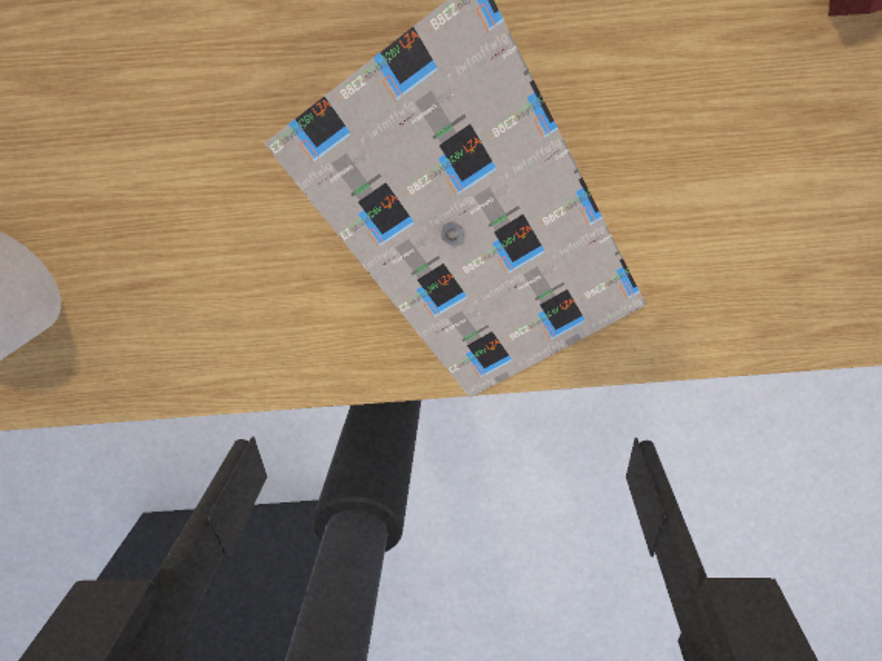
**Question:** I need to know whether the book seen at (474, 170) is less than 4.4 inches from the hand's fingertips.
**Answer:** no

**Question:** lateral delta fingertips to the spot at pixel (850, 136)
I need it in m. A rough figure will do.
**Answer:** The arm's lateral step to align the jaws with the spot at pixel (850, 136) is 0.26 metres to the right.

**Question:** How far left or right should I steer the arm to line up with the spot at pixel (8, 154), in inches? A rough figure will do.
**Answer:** Relative to the jaws, the side-to-side position of the spot at pixel (8, 154) is 12 inches to the left.

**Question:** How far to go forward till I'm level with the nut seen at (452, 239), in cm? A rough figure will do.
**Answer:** Ignoring sideways offset, the nut seen at (452, 239) is ahead of the fingertips along the tool axis by 21 centimetres.

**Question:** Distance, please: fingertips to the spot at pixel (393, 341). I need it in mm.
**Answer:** The spot at pixel (393, 341) lies roughly 278 millimetres from the fingertips.

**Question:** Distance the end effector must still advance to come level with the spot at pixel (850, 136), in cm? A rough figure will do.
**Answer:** The spot at pixel (850, 136) lies ahead of the gripper tips, along the gripper axis, by 26 centimetres.

